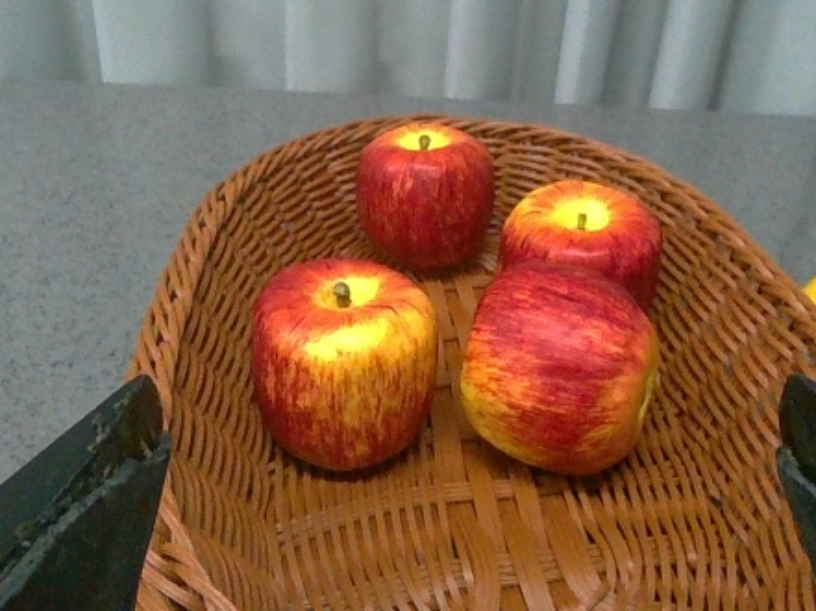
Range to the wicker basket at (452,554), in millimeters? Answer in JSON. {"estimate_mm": 238}
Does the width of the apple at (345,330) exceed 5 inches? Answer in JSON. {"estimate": false}
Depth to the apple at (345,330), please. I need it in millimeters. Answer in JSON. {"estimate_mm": 239}
